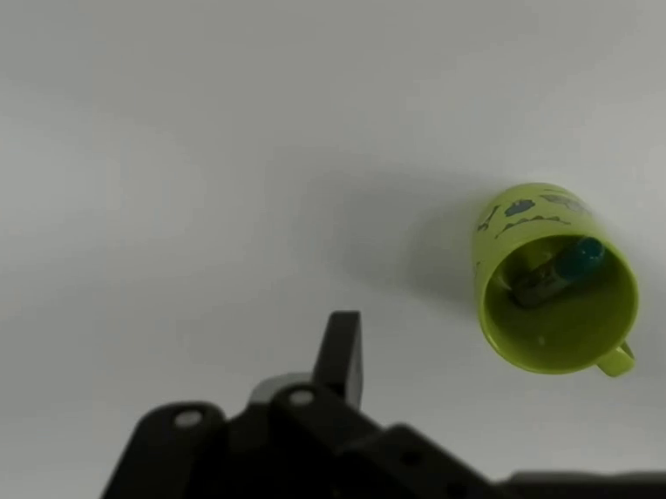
The Euclidean distance from the point at (x=572, y=133) to the marker at pixel (x=560, y=273) measures one hundred two millimetres.
As far as I can tell, the point at (x=360, y=103) is three hundred ninety-five millimetres from the camera.
Measured from the camera, the closer of the marker at pixel (x=560, y=273) and the point at (x=280, y=100) is the marker at pixel (x=560, y=273).
